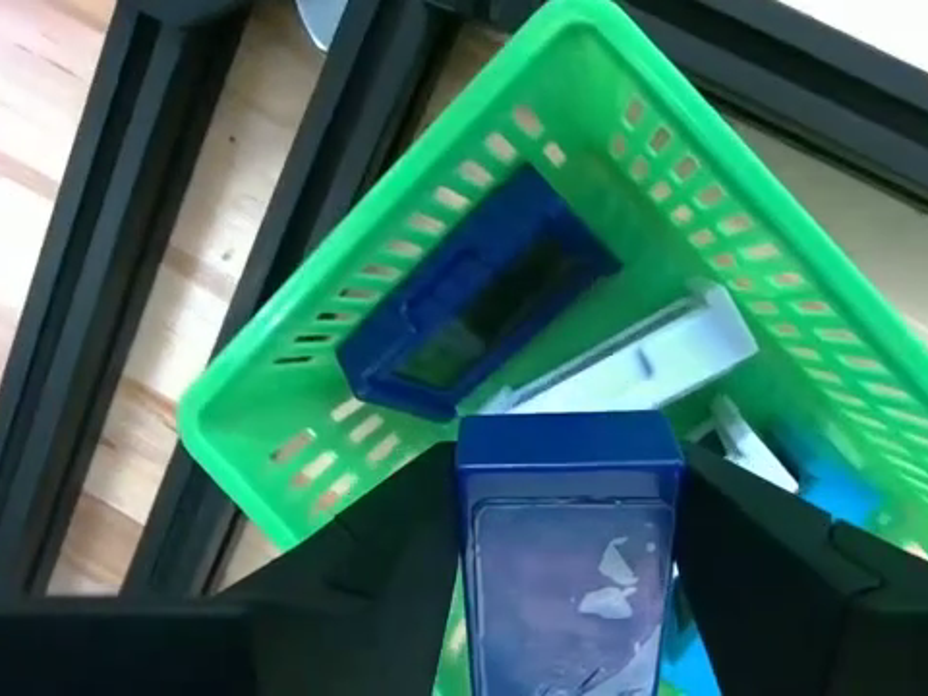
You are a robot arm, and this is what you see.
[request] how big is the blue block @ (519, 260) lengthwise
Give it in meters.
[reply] 0.061m.
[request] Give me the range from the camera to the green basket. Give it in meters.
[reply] 0.126m.
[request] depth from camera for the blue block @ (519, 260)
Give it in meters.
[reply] 0.136m.
